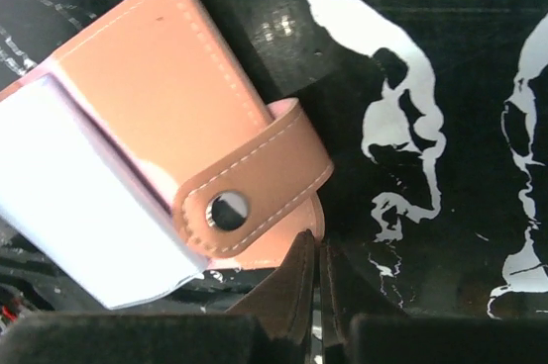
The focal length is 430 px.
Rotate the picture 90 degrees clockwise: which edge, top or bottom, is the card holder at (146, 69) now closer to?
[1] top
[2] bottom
1
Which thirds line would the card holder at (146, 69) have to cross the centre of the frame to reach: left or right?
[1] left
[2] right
2
